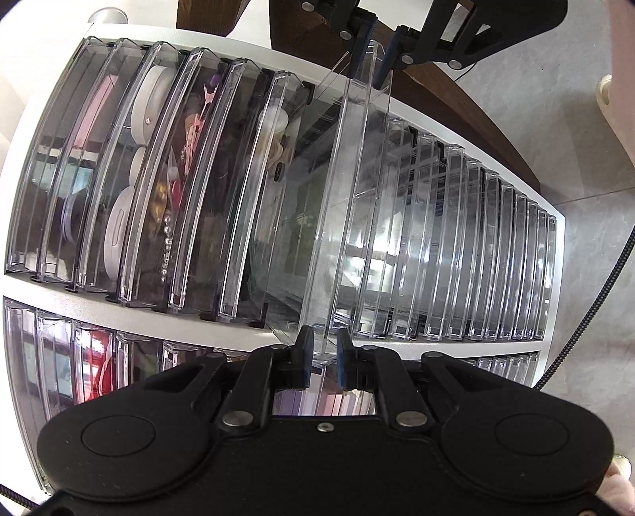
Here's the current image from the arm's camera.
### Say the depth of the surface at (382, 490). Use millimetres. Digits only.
40

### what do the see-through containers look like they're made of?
clear plastic

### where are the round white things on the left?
inside a clear container

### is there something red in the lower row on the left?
yes, there is

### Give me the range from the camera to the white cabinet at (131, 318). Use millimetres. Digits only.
198

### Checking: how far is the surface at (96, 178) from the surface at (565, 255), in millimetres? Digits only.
752

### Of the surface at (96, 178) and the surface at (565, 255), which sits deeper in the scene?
surface at (565, 255)

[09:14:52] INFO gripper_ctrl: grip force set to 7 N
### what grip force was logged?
7 N

